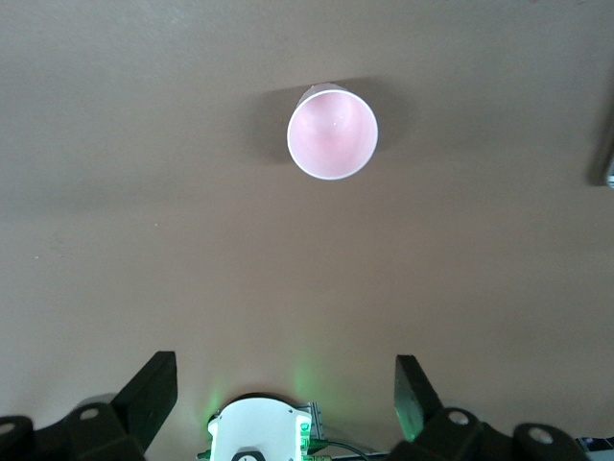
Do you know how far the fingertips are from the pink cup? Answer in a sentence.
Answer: The pink cup sits 28.5 centimeters from the gripper's fingertips.
